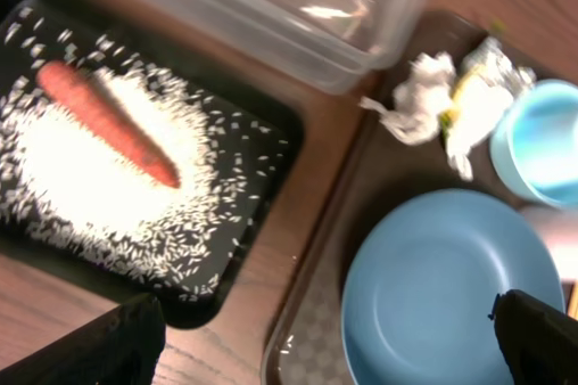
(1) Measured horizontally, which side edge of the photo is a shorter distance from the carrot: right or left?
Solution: left
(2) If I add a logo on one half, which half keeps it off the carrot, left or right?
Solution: right
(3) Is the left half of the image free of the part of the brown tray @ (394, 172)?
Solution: yes
